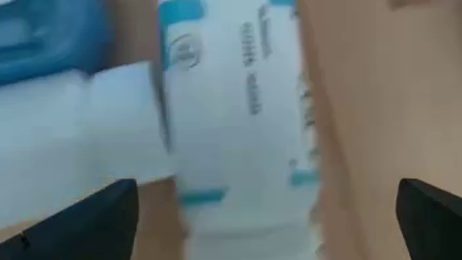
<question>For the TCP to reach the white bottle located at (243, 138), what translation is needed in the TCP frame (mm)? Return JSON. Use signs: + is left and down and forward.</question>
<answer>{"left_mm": 10, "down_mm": -19, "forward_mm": -2}</answer>
